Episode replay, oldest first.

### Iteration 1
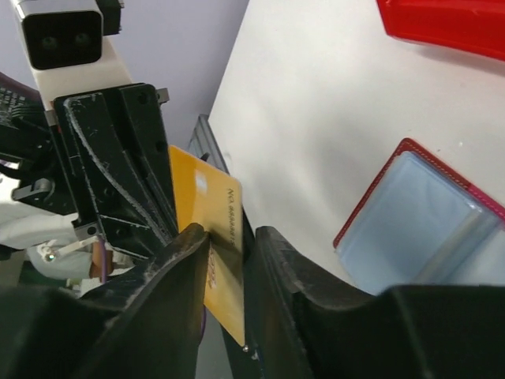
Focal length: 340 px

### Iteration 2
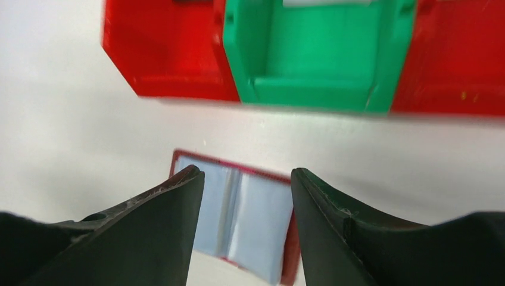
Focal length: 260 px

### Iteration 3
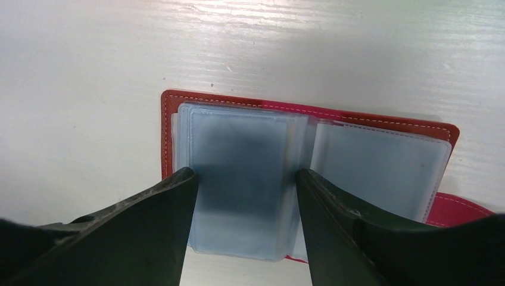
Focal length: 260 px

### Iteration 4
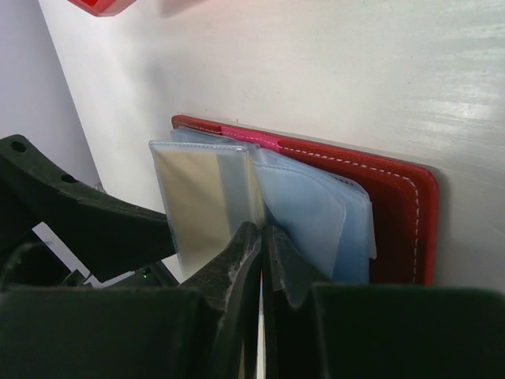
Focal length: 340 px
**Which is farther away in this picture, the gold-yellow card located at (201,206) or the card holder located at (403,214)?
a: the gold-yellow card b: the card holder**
a

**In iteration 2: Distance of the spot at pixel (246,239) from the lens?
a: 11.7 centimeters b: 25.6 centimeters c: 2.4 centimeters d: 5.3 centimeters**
b

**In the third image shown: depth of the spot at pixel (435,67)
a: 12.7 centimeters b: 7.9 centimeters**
a

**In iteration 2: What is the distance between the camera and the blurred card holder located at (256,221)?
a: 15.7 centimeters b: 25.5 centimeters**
b

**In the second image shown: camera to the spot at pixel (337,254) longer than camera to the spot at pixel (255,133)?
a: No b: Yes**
a

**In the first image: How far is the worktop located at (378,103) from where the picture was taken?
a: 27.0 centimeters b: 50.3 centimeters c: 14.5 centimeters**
a

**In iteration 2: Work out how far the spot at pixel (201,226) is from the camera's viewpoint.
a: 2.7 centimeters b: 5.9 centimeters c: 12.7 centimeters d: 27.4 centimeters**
d

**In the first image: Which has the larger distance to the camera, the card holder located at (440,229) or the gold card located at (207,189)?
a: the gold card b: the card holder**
b

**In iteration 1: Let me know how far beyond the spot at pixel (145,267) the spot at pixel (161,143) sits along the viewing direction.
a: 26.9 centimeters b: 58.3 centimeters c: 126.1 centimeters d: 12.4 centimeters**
d

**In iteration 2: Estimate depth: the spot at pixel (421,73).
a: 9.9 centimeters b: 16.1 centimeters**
b

